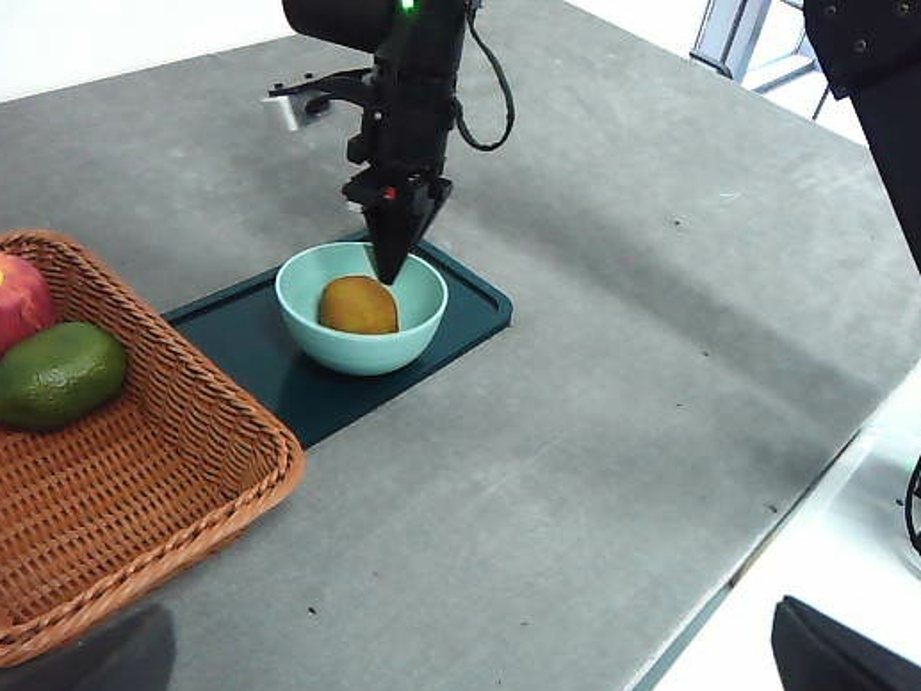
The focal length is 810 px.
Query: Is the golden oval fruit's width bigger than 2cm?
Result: Yes
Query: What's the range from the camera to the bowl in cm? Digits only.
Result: 60.0
